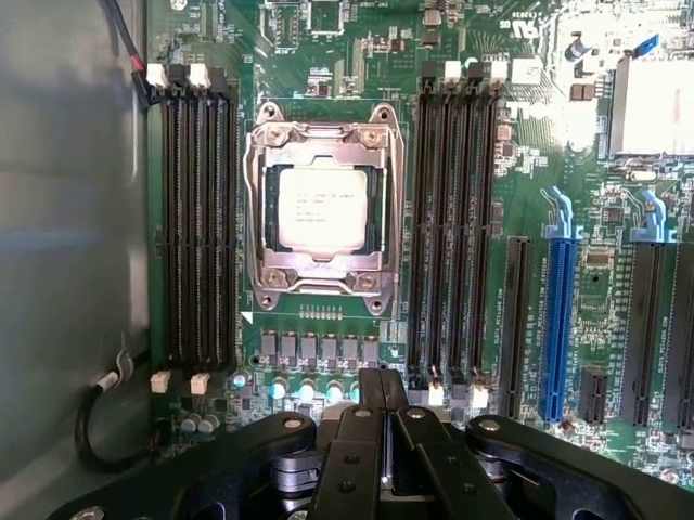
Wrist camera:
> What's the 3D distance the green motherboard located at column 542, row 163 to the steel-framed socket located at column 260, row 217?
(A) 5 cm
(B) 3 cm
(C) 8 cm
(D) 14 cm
D
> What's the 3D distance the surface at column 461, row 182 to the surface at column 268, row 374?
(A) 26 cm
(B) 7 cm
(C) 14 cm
C
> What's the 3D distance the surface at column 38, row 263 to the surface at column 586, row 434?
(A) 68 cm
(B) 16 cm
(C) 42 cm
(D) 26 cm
D
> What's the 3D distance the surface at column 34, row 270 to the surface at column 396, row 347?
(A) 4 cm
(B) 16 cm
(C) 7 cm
B
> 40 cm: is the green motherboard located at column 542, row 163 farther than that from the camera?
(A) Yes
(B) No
B
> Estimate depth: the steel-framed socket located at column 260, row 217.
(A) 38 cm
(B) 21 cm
B
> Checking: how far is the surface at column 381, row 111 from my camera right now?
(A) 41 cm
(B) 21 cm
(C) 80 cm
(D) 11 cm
B
